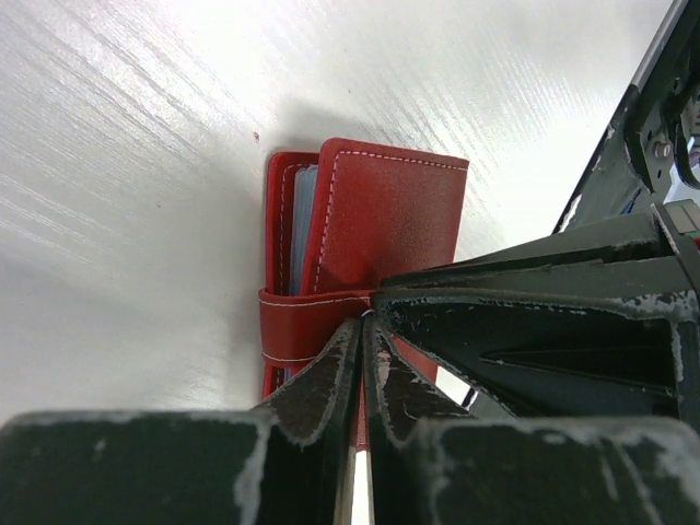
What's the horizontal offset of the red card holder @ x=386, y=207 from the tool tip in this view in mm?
Right by 9 mm.
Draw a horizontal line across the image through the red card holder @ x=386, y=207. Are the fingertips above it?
No.
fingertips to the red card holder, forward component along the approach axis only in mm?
24 mm.
